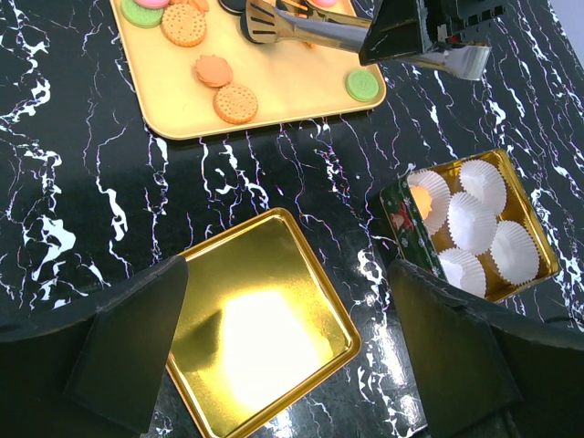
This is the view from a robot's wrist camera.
Carrying the tray located at (266, 330) to the green cookie located at (361, 84) means a horizontal move to the right in the frame.
On the horizontal axis of the image, the gripper is positioned relative to the orange cookie located at (234, 100) on the right.
The tray located at (266, 330) is the target; the vertical direction the green cookie located at (361, 84) needs to travel in the image is down.
